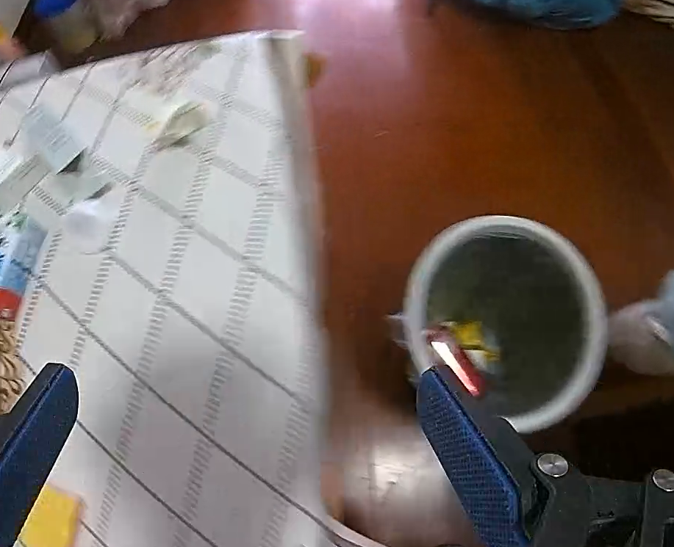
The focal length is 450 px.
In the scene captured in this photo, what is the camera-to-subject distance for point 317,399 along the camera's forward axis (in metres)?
0.300

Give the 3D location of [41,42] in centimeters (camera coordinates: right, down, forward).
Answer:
(-81.8, -66.7, 97.2)

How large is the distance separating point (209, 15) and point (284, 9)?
0.667ft

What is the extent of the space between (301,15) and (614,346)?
1009 mm

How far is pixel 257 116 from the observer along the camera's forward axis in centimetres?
36.8

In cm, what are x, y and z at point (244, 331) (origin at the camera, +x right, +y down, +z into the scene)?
(-6.2, 4.0, 30.2)

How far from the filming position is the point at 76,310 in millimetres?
304

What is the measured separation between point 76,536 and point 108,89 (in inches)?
15.94

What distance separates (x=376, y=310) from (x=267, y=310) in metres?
0.465

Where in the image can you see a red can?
(456, 363)

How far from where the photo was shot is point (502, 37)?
0.998m

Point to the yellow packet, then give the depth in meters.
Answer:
(52, 524), 0.240 meters

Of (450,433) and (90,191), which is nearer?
(450,433)

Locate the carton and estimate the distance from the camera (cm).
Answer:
(4, 263), 28.6 cm

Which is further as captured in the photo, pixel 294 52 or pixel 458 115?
pixel 458 115

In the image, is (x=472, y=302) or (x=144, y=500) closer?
(x=144, y=500)

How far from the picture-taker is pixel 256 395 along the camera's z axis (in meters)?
0.288

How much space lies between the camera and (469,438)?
89 mm

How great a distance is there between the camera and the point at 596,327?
46.9 centimetres

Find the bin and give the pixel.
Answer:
(508, 319)

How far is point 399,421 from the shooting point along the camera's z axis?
0.693m
